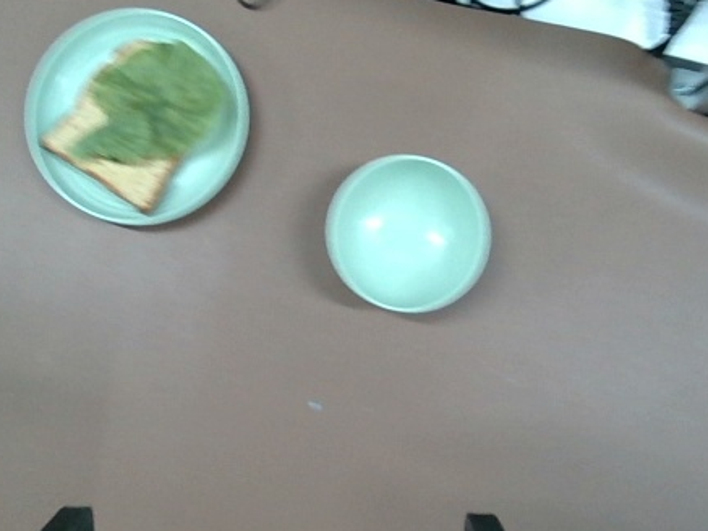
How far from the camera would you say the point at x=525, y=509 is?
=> 58.1 centimetres
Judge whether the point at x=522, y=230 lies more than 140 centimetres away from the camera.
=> No
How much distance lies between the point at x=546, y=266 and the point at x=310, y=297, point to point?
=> 22.5 centimetres
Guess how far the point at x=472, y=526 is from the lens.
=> 14.1 centimetres
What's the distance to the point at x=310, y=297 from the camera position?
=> 58.8 centimetres
